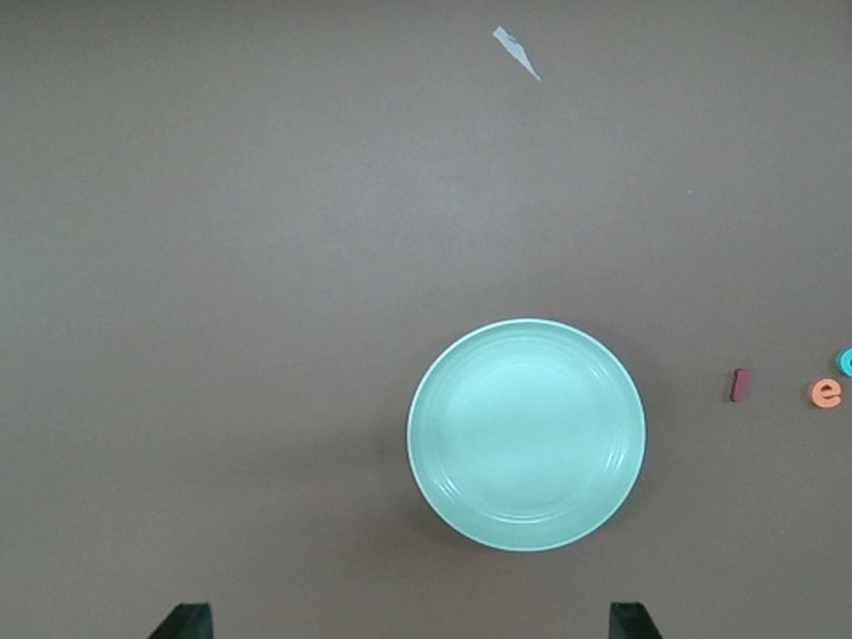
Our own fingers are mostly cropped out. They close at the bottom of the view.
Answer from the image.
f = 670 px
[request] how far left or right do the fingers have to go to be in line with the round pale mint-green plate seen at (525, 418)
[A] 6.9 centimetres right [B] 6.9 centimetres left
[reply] A
